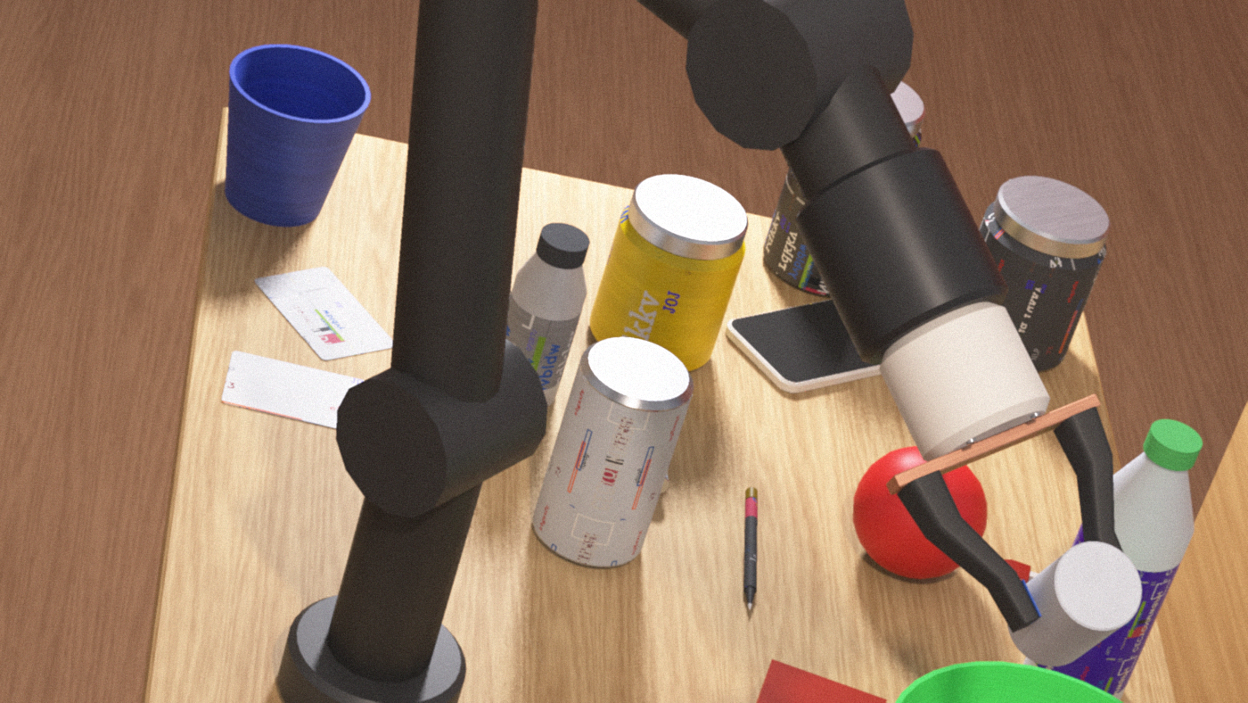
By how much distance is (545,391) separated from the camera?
211.3 cm

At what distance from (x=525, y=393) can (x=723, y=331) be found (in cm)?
49.9

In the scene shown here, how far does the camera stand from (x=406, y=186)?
1.70m

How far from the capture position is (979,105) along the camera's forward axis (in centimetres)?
395.7

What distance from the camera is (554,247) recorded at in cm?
206.0

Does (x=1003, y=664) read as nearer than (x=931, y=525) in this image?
No

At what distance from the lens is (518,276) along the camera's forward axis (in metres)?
2.08

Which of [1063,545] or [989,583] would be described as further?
[1063,545]

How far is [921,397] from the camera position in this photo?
5.102ft

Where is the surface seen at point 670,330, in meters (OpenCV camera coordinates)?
(0.029, -0.013, 2.157)

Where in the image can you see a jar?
(1046, 260)

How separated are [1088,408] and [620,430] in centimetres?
42.3

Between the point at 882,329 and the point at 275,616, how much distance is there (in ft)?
1.59

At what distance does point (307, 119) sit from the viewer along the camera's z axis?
7.346ft

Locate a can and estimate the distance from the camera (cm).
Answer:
(612, 452), 195.5 cm

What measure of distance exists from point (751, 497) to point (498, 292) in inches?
16.56

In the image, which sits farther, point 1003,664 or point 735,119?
point 1003,664

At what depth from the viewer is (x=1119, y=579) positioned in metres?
1.53

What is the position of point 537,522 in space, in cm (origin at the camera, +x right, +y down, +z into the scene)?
(-4.9, 9.8, 200.9)
